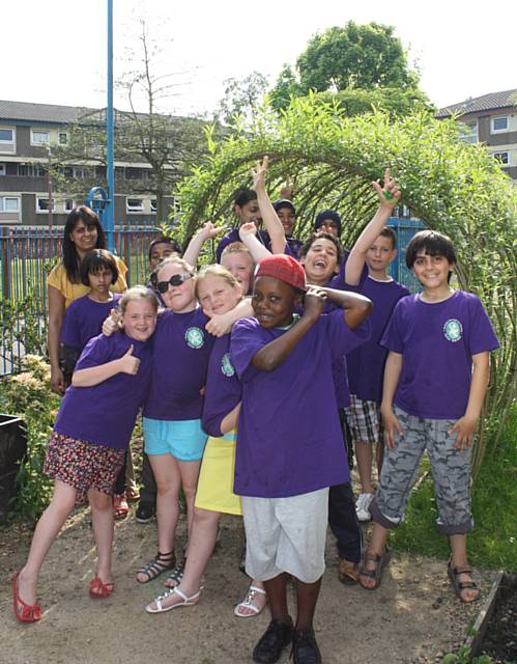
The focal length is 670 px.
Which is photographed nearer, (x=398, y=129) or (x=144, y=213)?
(x=398, y=129)

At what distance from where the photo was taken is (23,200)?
154ft

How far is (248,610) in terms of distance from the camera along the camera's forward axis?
3.44 meters

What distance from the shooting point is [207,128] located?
5492mm

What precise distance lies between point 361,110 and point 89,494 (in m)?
22.5

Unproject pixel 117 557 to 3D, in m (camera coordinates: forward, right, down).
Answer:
(4.11, -0.87, 1.39)

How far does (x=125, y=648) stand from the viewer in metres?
3.14

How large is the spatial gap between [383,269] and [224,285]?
1.60 metres

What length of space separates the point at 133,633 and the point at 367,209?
4.72 metres

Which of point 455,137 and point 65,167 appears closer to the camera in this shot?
point 455,137

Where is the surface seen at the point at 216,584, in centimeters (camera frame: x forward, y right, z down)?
(376, -24, 142)

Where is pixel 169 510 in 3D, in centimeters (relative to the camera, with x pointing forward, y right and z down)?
(375, -50, 101)

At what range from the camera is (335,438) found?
2.86m

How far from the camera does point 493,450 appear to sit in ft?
16.8

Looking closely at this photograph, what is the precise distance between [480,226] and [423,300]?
1.03 metres

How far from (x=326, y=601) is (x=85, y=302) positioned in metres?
2.26

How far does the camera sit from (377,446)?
4871mm

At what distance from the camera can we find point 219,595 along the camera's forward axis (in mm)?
3645

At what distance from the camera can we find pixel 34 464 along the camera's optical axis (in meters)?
4.65

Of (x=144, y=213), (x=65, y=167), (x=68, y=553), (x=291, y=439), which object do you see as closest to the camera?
(x=291, y=439)

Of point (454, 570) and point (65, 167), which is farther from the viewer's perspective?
point (65, 167)

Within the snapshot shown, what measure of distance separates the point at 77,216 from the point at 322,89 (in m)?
32.0

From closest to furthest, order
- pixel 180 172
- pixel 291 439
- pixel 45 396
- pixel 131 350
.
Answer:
1. pixel 291 439
2. pixel 131 350
3. pixel 45 396
4. pixel 180 172
